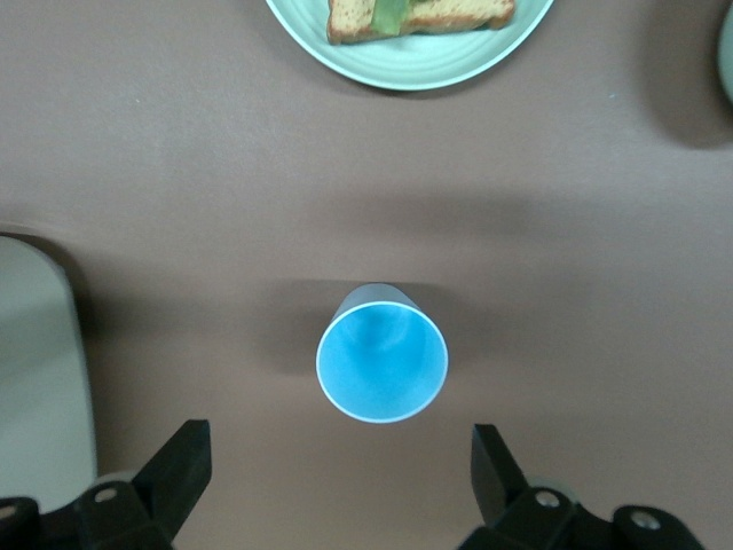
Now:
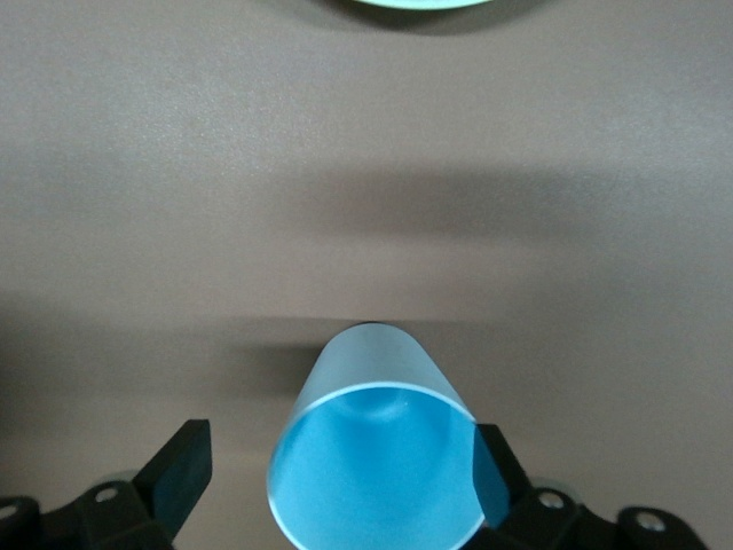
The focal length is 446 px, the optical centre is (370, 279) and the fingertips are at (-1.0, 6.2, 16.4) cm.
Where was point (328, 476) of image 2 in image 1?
[349, 376]
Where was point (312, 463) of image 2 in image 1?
[338, 364]
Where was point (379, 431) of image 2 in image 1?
[380, 356]
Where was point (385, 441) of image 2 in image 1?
[383, 361]
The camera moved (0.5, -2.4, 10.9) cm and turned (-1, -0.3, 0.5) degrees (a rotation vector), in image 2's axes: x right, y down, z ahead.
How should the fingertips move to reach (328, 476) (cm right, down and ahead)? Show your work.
Match in image 1: (349, 376)
Lens distortion: small
With the camera's turn undone = (349, 376) rotated by (1, 0.3, -0.5) degrees = (352, 368)
Parallax in y = 368 - 476 = -108 px
Pixels from centre = 368 - 279 = 89 px
Depth = (focal length * move down - pixels from centre * move ahead) / parallax = (446 * (-2.4) - 89 * 10.9) / (-108) = (-1070.4 - 970.1) / (-108) = -2040.5 / (-108) = 18.9 cm
Right of the camera = (x - centre x) * depth / focal length = (328 - 370) * 18.9 / 446 = -1.8 cm
Down from the camera = (y - centre y) * depth / focal length = (476 - 279) * 18.9 / 446 = 8.3 cm
From the fingertips = (right, down, depth) - fingertips = (-1.8, 8.3, 18.9) - (-1.0, 6.2, 16.4) = (-0.8, 2.1, 2.5) cm
Is that point where the fingertips would close? no
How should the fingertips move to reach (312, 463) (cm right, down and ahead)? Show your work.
Match in image 1: (338, 364)
Lens distortion: small
With the camera's turn undone = (338, 364) rotated by (1, 0.3, -0.5) degrees = (341, 356)
Parallax in y = 356 - 463 = -107 px
Pixels from centre = 356 - 279 = 77 px
Depth = (focal length * move down - pixels from centre * move ahead) / parallax = (446 * (-2.4) - 77 * 10.9) / (-107) = (-1070.4 - 839.3) / (-107) = -1909.7 / (-107) = 17.8 cm
Right of the camera = (x - centre x) * depth / focal length = (312 - 370) * 17.8 / 446 = -2.3 cm
Down from the camera = (y - centre y) * depth / focal length = (463 - 279) * 17.8 / 446 = 7.3 cm
From the fingertips = (right, down, depth) - fingertips = (-2.3, 7.3, 17.8) - (-1.0, 6.2, 16.4) = (-1.3, 1.1, 1.4) cm
Is that point where the fingertips would close? maybe
